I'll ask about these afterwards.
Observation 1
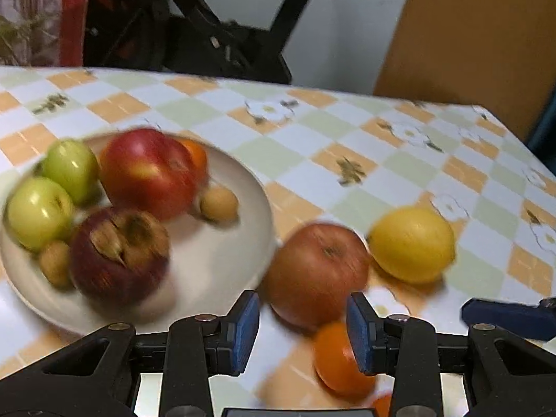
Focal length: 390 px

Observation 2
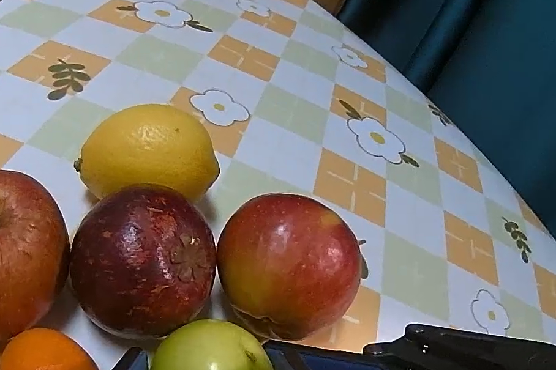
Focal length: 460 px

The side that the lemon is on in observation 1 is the right.
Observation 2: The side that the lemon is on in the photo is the left.
